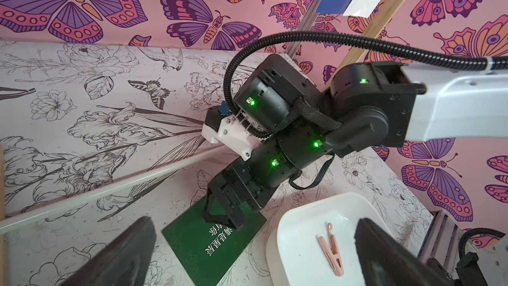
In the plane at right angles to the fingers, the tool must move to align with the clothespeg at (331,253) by 13.6 cm to the right and 29.1 cm down.
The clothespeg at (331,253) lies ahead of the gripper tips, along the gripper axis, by 16.1 cm.
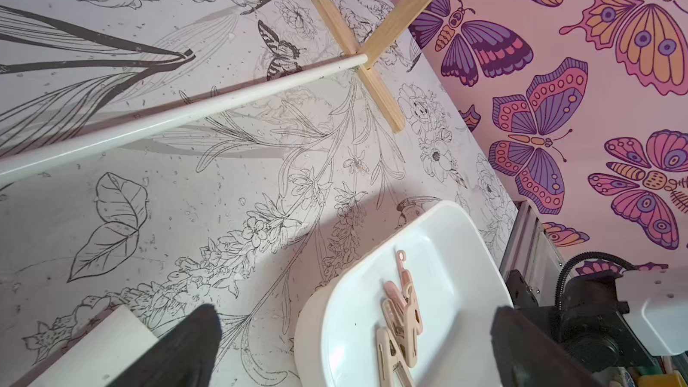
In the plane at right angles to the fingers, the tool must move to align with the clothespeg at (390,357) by 2.9 cm to the right and 18.4 cm down.
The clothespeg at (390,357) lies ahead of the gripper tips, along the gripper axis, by 9.6 cm.
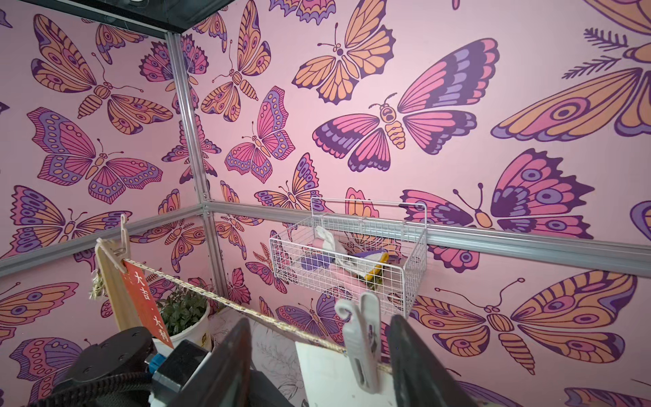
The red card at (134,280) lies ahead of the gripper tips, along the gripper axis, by 17.9 cm.
